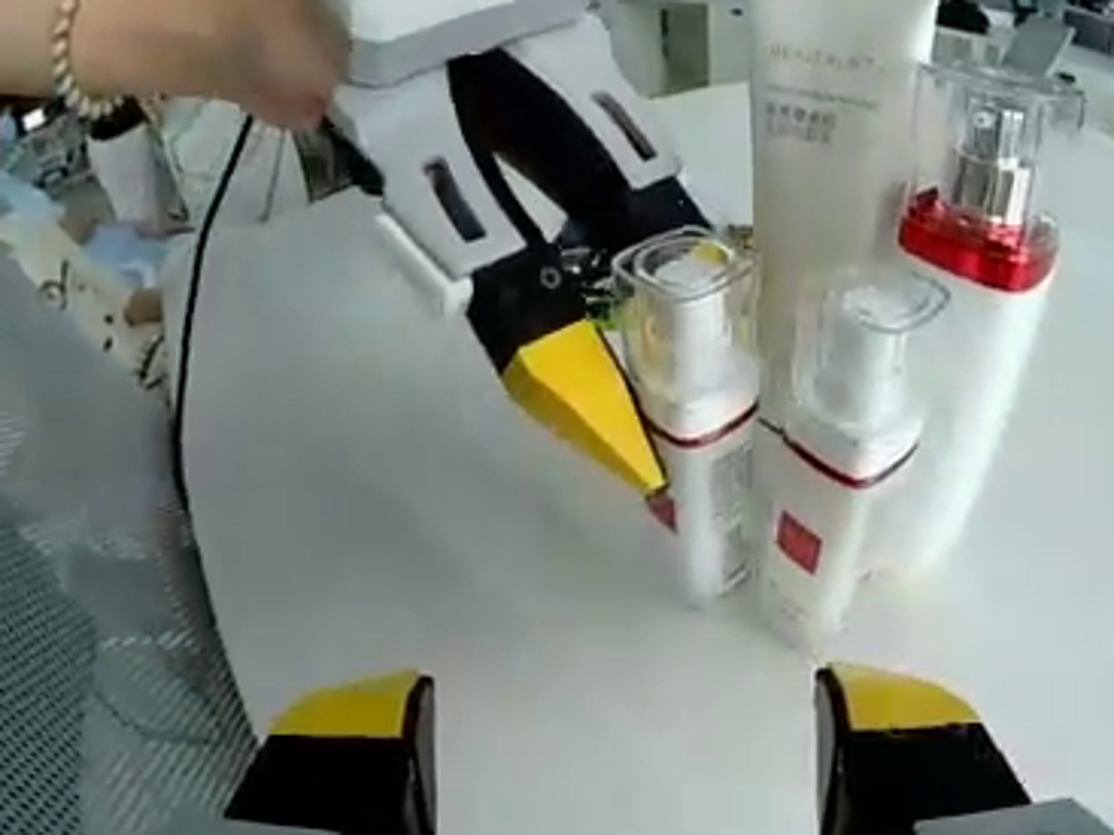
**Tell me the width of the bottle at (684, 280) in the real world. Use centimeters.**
approx. 2.6cm

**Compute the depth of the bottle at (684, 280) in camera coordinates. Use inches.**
approx. 5.4in

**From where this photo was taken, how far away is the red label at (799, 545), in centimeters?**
approx. 16.1cm

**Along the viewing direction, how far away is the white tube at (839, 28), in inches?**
approx. 5.6in

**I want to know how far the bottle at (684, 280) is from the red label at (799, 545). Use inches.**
approx. 3.0in

